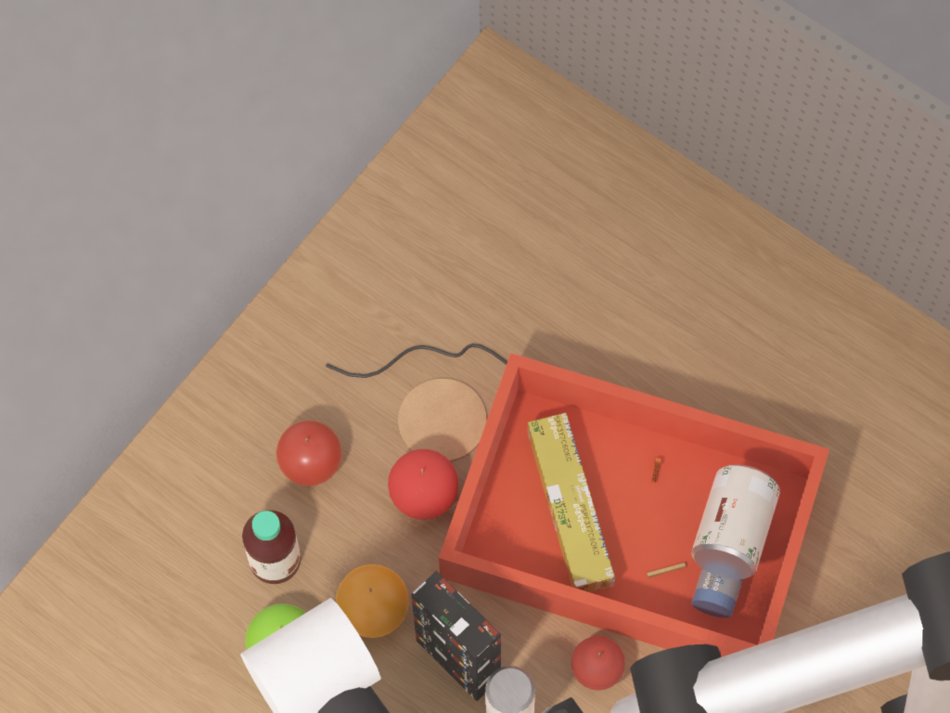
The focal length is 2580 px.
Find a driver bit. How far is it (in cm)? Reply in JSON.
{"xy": [665, 570], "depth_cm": 293.7}
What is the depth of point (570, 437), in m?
2.97
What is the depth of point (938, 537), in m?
2.96
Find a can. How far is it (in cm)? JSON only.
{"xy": [736, 522], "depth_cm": 283.2}
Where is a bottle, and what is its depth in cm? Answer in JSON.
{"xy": [271, 547], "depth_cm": 285.3}
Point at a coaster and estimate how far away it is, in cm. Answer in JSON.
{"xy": [442, 418], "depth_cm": 301.6}
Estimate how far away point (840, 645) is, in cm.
225.5
